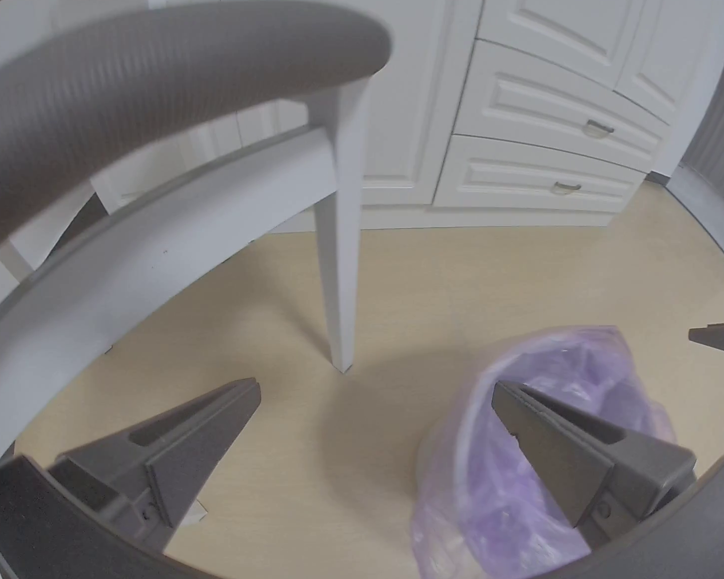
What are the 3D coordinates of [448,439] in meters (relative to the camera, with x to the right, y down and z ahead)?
(0.064, 0.116, 0.179)

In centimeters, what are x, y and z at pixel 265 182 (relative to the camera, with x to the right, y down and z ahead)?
(-4.5, -4.8, 10.7)

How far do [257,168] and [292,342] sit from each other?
0.396 m

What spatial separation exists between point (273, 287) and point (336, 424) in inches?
11.55

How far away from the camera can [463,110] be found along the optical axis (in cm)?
38.6

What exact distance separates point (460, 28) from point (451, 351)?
0.559 metres

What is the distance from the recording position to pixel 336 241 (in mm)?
185

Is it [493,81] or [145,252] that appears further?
[493,81]

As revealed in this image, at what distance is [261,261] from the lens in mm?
563

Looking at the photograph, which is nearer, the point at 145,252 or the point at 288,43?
the point at 288,43

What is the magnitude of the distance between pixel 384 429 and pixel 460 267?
39.0 cm

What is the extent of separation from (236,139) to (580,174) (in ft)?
2.733

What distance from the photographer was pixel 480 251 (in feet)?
2.017

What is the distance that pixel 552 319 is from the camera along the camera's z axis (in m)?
0.501

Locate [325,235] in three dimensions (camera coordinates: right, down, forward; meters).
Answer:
(-0.027, -0.040, 0.188)

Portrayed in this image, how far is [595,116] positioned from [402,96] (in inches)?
18.71

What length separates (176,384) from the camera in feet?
1.291

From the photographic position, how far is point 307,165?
12.1 centimetres

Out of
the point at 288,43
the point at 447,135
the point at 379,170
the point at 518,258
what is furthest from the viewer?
the point at 518,258

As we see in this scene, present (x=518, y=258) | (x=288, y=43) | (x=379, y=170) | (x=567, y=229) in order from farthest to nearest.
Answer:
(x=567, y=229) > (x=518, y=258) > (x=379, y=170) > (x=288, y=43)

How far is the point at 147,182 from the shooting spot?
16.94 inches

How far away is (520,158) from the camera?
0.474 m

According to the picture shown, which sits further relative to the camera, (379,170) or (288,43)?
(379,170)
